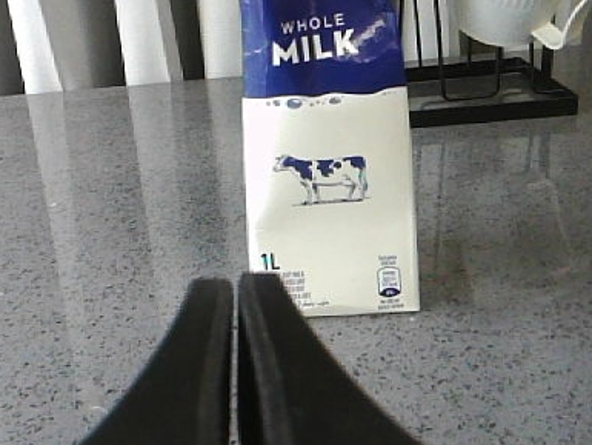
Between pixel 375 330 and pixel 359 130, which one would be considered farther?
pixel 375 330

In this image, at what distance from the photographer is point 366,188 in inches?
12.75

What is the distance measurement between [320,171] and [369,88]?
0.04 meters

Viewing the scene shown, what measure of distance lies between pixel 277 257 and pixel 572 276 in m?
0.14

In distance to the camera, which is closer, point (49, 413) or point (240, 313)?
point (240, 313)

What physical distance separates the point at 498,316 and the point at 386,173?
0.09m

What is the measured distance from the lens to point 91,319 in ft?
1.21

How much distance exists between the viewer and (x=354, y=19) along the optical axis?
29.8 centimetres

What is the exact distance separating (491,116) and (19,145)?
383mm

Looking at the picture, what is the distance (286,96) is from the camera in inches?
11.78

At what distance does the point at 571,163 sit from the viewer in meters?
0.50

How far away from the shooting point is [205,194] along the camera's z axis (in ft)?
1.62

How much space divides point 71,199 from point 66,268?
0.10 m

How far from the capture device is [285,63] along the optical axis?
0.962 ft

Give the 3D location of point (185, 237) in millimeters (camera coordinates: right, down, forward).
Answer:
(-65, 9, 441)

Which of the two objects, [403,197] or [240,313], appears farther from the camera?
[403,197]

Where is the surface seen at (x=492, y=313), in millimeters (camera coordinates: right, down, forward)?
(88, 40, 352)

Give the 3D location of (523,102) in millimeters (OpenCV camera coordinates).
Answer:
(173, -92, 579)

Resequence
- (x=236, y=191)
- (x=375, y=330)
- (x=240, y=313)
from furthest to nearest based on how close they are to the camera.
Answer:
(x=236, y=191) → (x=375, y=330) → (x=240, y=313)

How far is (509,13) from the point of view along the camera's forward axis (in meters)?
0.55

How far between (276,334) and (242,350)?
0.035 feet

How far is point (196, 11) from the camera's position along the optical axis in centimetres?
77.8

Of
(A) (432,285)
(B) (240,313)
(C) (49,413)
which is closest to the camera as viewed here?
(B) (240,313)
